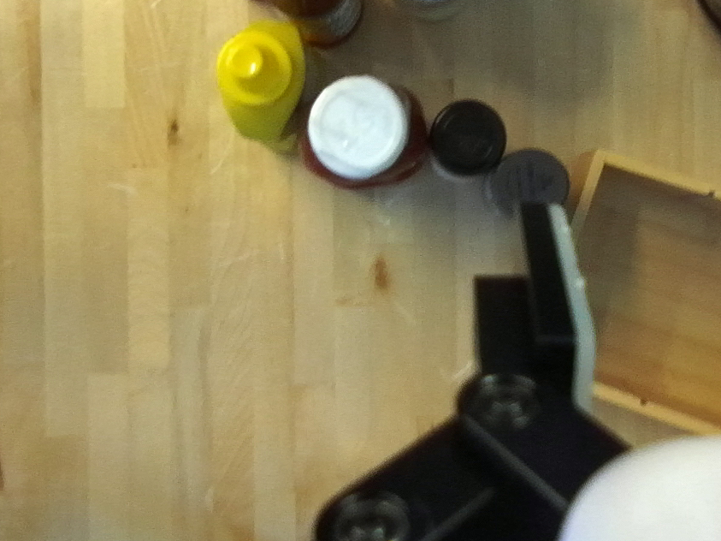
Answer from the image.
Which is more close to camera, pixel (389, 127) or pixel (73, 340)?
pixel (389, 127)
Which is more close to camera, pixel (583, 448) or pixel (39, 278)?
pixel (583, 448)
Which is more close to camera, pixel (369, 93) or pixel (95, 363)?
pixel (369, 93)
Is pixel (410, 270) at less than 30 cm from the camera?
nope
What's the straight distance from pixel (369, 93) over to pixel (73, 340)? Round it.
30 cm
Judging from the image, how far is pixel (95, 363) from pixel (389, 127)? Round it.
29 cm
